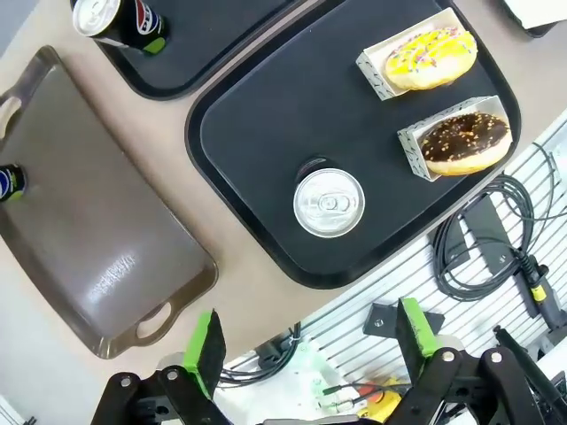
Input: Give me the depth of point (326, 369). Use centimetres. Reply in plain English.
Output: The estimated depth of point (326, 369) from the camera is 59.2 cm.
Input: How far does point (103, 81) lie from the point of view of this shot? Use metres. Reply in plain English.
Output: Point (103, 81) appears at a camera distance of 0.313 m.
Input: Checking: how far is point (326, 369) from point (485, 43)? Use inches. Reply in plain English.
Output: The segment joining point (326, 369) and point (485, 43) has a length of 23.9 in.
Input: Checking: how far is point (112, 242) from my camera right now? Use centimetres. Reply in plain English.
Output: The camera is separated from point (112, 242) by 37.5 cm.
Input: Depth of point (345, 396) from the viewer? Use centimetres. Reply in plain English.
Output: The camera is separated from point (345, 396) by 58.3 cm.
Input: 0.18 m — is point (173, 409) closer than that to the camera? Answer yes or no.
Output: Yes.
